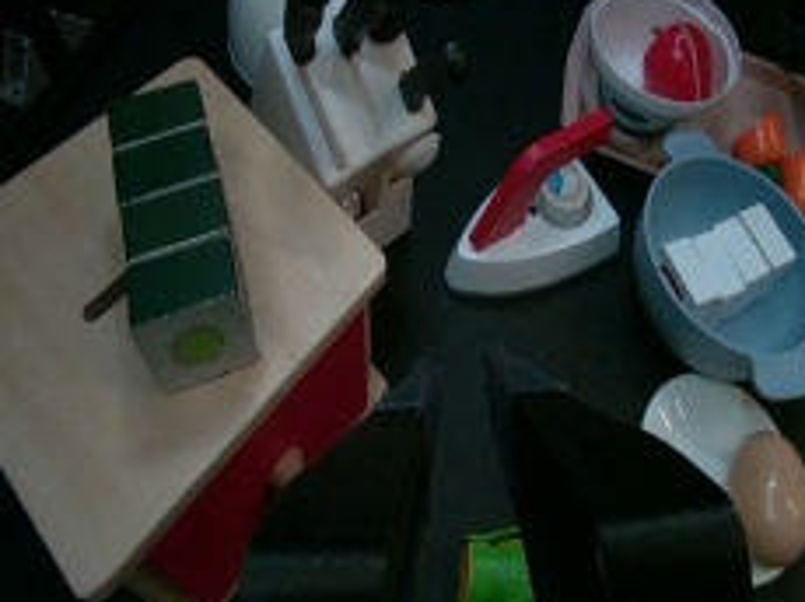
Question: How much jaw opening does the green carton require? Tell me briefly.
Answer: For the green carton, the width is 3.7 cm.

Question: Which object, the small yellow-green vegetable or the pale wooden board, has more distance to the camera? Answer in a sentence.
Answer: For the small yellow-green vegetable versus the pale wooden board, the deeper object is the small yellow-green vegetable.

